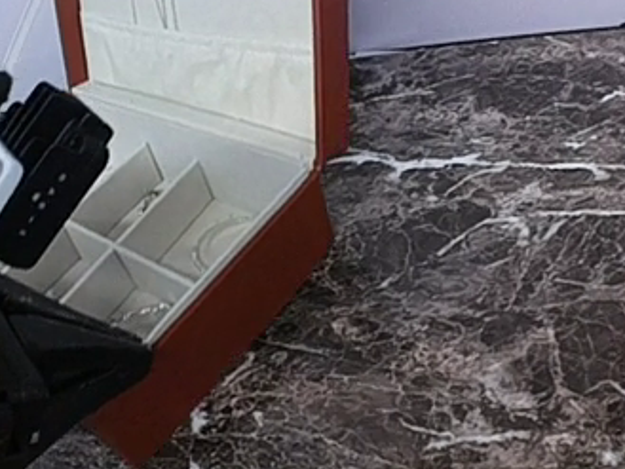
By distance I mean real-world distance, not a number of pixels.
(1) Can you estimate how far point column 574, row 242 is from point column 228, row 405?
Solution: roughly 0.210 meters
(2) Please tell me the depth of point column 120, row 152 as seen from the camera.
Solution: roughly 0.442 meters
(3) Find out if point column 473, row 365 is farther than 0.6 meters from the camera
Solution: no
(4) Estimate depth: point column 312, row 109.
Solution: roughly 0.360 meters
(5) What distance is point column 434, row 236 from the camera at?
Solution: roughly 0.377 meters
